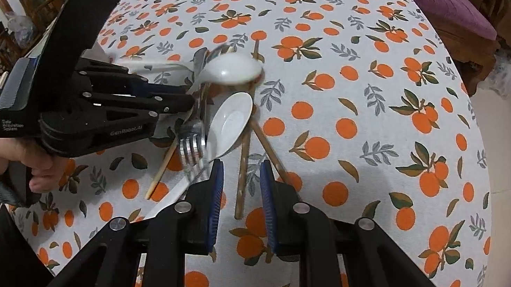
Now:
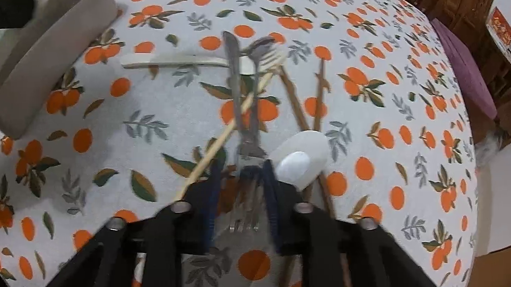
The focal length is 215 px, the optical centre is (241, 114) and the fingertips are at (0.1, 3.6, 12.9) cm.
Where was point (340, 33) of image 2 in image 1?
[277, 14]
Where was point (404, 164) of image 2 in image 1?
[350, 98]
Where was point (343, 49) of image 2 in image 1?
[277, 26]
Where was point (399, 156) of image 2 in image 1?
[343, 92]
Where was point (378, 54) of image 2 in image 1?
[316, 17]
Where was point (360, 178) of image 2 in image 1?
[298, 118]
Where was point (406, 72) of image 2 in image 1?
[349, 21]
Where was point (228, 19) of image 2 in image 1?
[184, 38]
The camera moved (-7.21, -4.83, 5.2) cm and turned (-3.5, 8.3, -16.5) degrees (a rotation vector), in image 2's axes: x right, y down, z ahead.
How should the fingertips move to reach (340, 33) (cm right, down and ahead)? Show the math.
Match in image 1: (277, 14)
Lens distortion: too large to triangulate
Depth ≈ 23.7 cm
Right of the camera ≈ 12.5 cm
Down from the camera ≈ -10.2 cm
From the fingertips = (right, down, depth) − fingertips = (12.5, -10.2, 23.7) − (0.1, 3.6, 12.9) = (12.4, -13.8, 10.8) cm
Is that point where the fingertips would close? no
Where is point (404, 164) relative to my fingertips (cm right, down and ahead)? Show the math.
Match in image 1: (350, 98)
Lens distortion: too large to triangulate
Depth ≈ 15.5 cm
Right of the camera ≈ 15.3 cm
Down from the camera ≈ 4.8 cm
From the fingertips = (right, down, depth) − fingertips = (15.3, 4.8, 15.5) − (0.1, 3.6, 12.9) = (15.2, 1.2, 2.6) cm
Is that point where the fingertips would close? no
